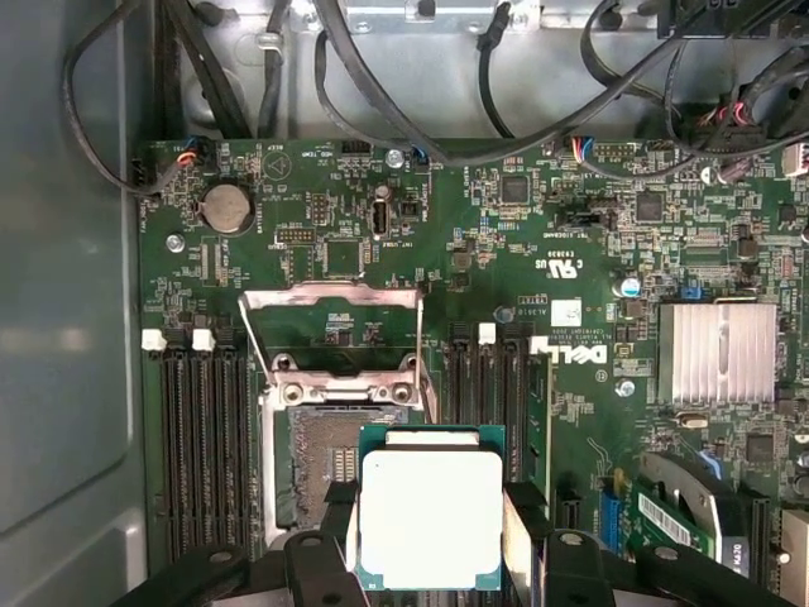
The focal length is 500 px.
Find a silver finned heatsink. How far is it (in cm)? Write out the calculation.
Position in the image: (717, 347)
Endpoints: (660, 353), (775, 353)
Size in pixels = 775 - 660 = 115 px
Actual size ≈ 4.7 cm
Depth = focal length × actual size / size in pixels = 500 × 4.7 / 115 = 20.4 cm
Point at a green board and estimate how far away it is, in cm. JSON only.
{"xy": [478, 237], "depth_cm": 21.9}
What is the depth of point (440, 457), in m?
0.145
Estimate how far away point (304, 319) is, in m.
0.220
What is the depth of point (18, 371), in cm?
15.3
